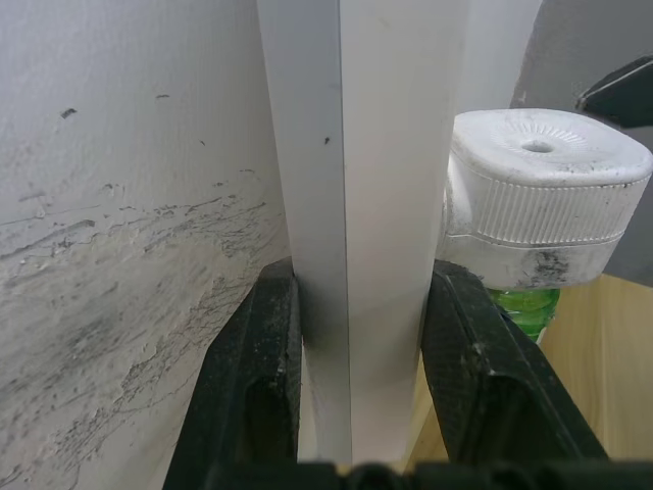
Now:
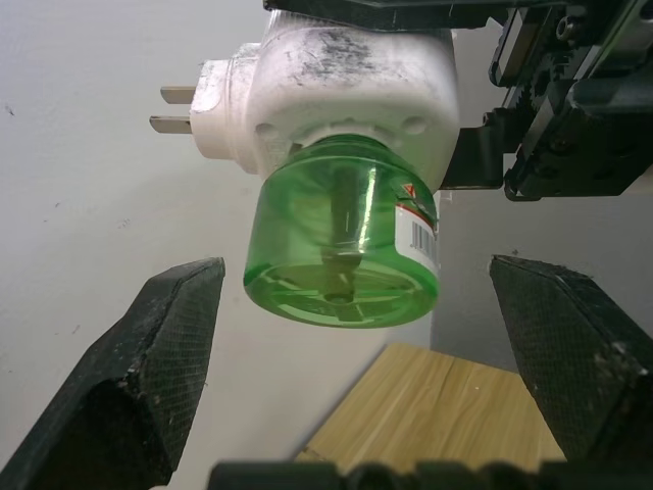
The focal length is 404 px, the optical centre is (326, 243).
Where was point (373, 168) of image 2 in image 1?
moved
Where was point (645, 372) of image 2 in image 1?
on the gripper
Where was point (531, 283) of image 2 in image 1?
on the gripper
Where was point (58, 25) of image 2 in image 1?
out of view
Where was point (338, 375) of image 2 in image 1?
hidden
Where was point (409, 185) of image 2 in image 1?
moved
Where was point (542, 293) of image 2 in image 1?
on the gripper
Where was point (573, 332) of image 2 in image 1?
on the gripper
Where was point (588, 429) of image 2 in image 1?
on the gripper
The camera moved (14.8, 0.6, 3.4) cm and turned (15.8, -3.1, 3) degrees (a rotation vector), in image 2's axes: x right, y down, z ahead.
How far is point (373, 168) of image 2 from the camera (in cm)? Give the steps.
Match in image 1: it moved, so can't triangulate
Estimated depth ≈ 8.3 cm
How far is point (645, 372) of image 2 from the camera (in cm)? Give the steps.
Match in image 1: it moves with the camera, so can't triangulate
Estimated depth ≈ 5.8 cm
